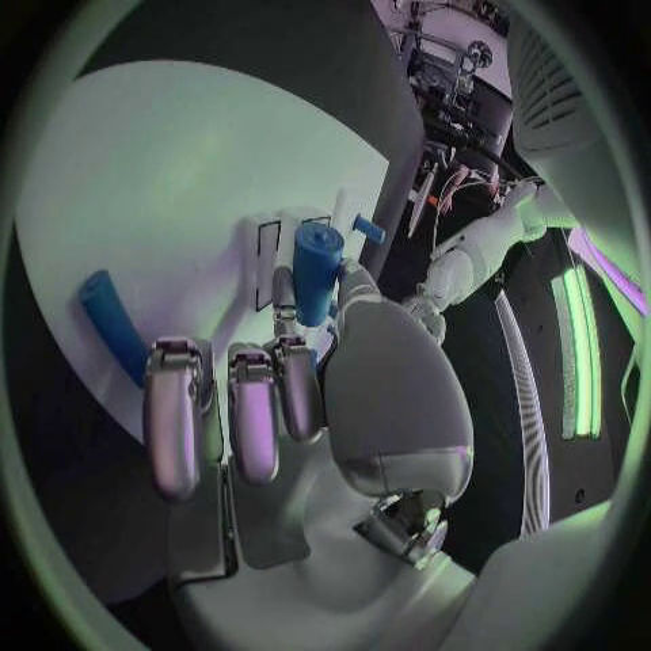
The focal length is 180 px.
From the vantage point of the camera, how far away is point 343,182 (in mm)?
173

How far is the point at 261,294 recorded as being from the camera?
0.131 m

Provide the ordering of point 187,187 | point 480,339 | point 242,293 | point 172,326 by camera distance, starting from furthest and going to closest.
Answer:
point 480,339
point 242,293
point 172,326
point 187,187

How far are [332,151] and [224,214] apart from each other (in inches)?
4.37

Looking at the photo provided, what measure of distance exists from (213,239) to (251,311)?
0.214ft

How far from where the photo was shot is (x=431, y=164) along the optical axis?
1.072 meters

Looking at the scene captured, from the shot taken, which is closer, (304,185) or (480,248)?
(304,185)

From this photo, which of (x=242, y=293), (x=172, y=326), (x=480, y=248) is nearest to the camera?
(x=172, y=326)

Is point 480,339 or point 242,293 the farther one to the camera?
point 480,339

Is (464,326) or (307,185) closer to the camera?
(307,185)

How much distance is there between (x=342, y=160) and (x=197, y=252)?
15.1cm

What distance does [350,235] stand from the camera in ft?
0.793

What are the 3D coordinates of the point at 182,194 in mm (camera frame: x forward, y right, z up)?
(62, -65, 49)

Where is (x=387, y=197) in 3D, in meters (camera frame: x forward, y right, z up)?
(0.337, 0.141, 0.218)

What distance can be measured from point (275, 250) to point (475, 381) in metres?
1.700

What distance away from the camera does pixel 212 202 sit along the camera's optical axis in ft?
0.255

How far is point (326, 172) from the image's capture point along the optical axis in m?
0.144

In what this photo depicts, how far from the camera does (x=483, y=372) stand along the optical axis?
1.203m

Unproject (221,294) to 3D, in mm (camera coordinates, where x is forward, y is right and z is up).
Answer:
(112, -67, 16)

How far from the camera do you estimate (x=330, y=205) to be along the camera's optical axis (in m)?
0.173

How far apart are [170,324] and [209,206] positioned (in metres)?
0.058

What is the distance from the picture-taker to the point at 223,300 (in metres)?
0.115

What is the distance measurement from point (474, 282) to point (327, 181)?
1.378 ft
